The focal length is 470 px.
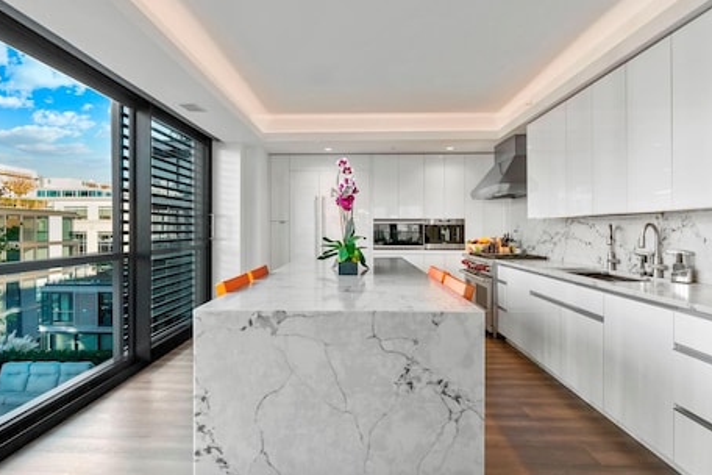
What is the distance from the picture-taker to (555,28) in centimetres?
325

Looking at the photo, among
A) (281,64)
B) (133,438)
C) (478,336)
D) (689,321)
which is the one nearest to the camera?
(478,336)

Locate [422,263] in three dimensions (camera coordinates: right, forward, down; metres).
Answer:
(0.89, 6.40, 0.35)

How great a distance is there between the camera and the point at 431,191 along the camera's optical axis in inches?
253

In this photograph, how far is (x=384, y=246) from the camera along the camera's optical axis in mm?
6466

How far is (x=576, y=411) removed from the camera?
3.16m

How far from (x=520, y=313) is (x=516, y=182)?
5.11 feet

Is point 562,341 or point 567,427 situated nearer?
point 567,427

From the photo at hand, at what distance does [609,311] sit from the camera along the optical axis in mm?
2843

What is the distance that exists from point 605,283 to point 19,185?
3.69 meters

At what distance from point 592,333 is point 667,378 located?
29.0 inches

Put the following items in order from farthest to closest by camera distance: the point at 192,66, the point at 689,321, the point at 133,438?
the point at 192,66
the point at 133,438
the point at 689,321

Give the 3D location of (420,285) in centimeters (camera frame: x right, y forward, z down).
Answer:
(35, 255, 26)

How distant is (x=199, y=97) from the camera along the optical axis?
3853mm

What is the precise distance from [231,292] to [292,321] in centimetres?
61

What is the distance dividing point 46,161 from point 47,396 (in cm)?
154

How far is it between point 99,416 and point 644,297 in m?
3.35

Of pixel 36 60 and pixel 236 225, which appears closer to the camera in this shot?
pixel 36 60

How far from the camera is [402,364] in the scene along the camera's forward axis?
184 centimetres

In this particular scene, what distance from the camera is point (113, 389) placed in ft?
11.9

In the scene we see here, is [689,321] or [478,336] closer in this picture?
[478,336]

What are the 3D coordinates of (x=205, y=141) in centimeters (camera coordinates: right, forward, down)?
(-183, 573, -117)

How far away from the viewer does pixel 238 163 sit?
589cm
